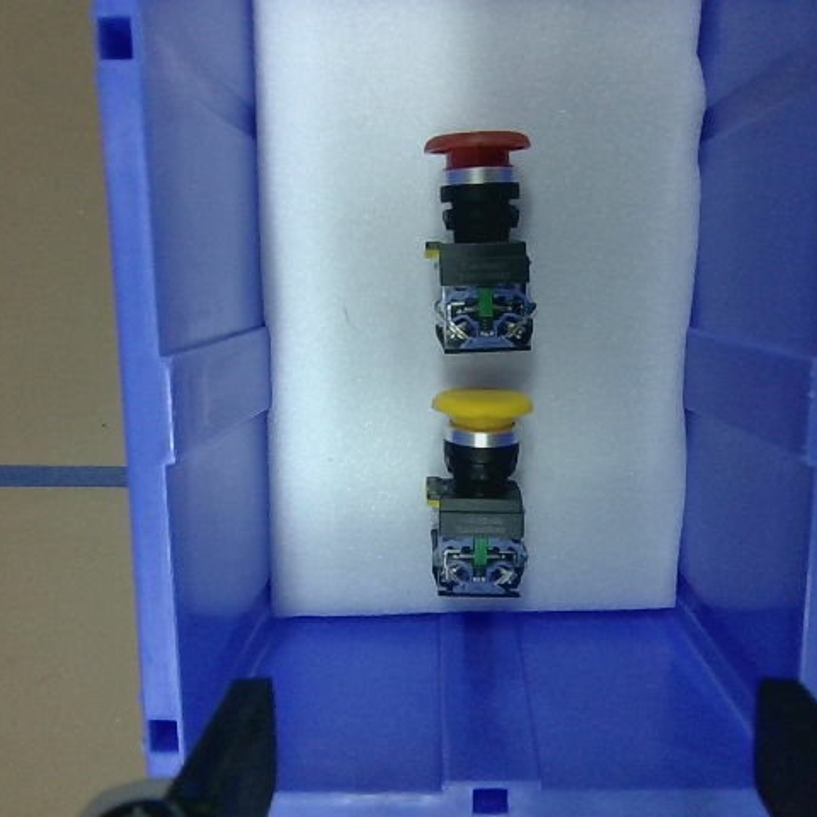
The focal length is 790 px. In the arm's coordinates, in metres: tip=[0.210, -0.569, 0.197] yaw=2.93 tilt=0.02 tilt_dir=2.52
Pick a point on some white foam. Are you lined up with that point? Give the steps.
White foam: at (363, 80)
Going straight down, the gripper lands at: (488, 518)
Gap right in the image ≈ -0.044 m
Gap up in the image ≈ 0.166 m
Image right, in the arm's axes = (cos(yaw), sin(yaw)) = (cos(2.93), sin(2.93)) = (-0.978, 0.210)
Image up, in the arm's axes = (-sin(yaw), cos(yaw)) = (-0.210, -0.978)
Move = gap right · image right + gap up · image up = -0.044 · (-0.978, 0.210) + 0.166 · (-0.210, -0.978) = (0.008, -0.172) m
New position = tip + move = (0.210, -0.569) + (0.008, -0.172) = (0.218, -0.741) m
Distance to move = √(0.008² + (-0.172)²) = 0.172 m
Lined up (within 0.02 m)? 0.172 ≥ 0.02, so no
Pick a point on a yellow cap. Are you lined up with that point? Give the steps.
Yellow cap: at (477, 409)
Going straight down, the gripper lands at: (488, 518)
Gap right in the image ≈ -0.003 m
Gap up in the image ≈ 0.042 m
Image right, in the arm's axes = (cos(yaw), sin(yaw)) = (cos(2.93), sin(2.93)) = (-0.978, 0.210)
Image up, in the arm's axes = (-sin(yaw), cos(yaw)) = (-0.210, -0.978)
Move = gap right · image right + gap up · image up = -0.003 · (-0.978, 0.210) + 0.042 · (-0.210, -0.978) = (-0.006, -0.042) m
New position = tip + move = (0.210, -0.569) + (-0.006, -0.042) = (0.204, -0.611) m
Distance to move = √((-0.006)² + (-0.042)²) = 0.042 m
Lined up (within 0.02 m)? 0.042 ≥ 0.02, so no
